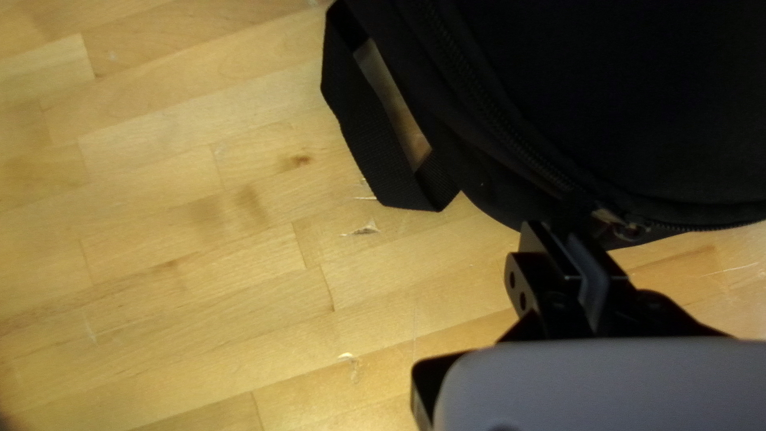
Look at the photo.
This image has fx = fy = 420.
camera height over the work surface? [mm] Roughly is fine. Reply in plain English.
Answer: The lens's height over the work surface is 238 millimetres.
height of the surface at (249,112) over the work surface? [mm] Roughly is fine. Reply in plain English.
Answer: The surface at (249,112) is 0 millimetres above the work surface.
